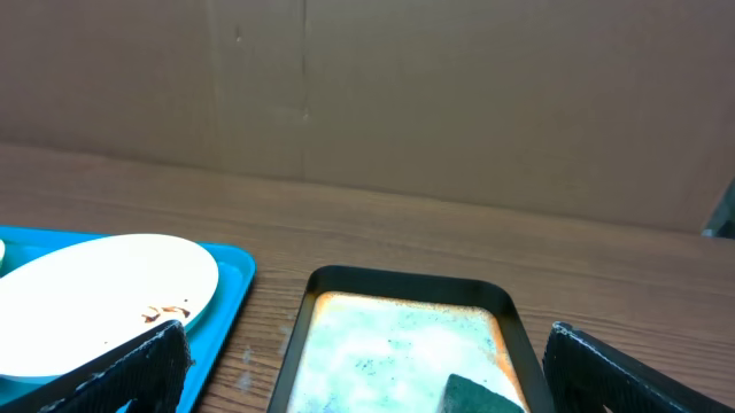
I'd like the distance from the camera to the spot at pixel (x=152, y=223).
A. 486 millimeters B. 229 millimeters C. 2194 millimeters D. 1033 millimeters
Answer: A.
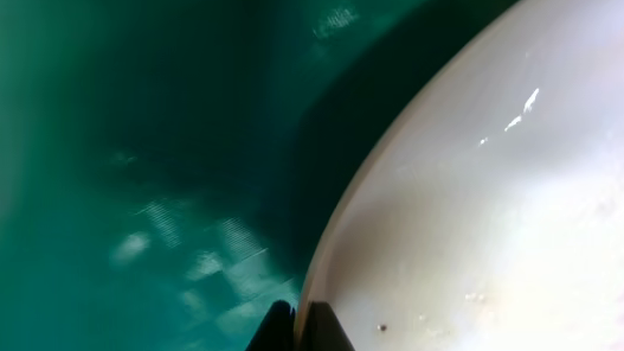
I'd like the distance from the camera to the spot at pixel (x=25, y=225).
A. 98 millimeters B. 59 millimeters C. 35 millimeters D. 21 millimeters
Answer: A.
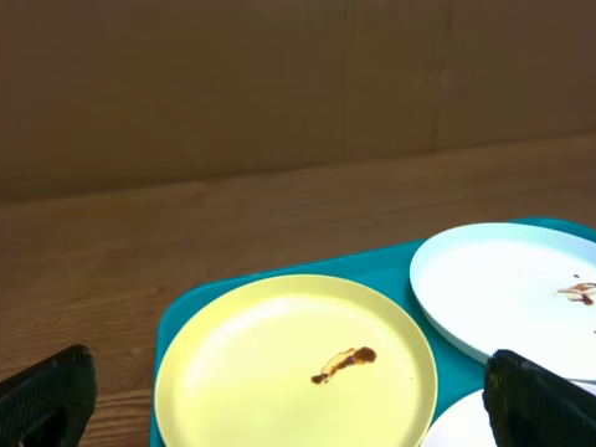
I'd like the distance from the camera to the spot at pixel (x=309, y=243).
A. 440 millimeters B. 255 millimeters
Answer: A.
